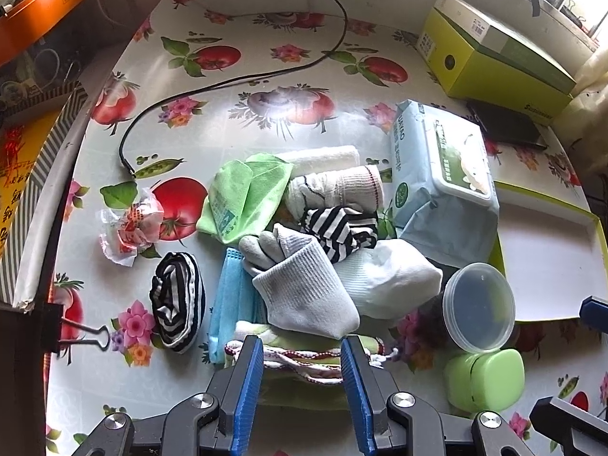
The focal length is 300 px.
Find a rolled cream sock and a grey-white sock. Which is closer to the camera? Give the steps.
Rolled cream sock: at (344, 183), depth ≈ 22.4 cm
Grey-white sock: at (301, 291), depth ≈ 18.7 cm
Depths: 18.7 < 22.4
Closer: grey-white sock
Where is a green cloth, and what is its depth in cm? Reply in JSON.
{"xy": [244, 195], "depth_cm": 23.5}
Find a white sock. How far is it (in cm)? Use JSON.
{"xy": [397, 279], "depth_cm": 20.0}
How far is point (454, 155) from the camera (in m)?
0.223
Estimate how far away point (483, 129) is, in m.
0.332
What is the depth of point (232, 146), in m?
0.284
